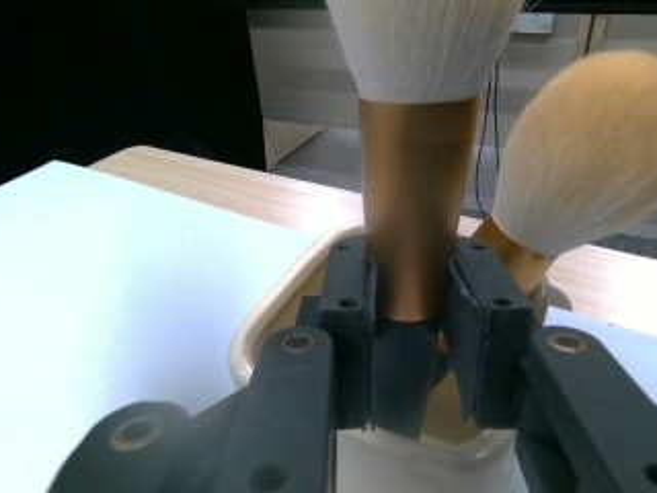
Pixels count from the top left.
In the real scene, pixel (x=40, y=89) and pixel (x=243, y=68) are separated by 47.6 centimeters, point to point.
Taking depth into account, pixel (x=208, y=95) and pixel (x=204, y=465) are 132.4 centimeters apart.
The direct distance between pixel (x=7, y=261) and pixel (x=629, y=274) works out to 48.7 centimeters.
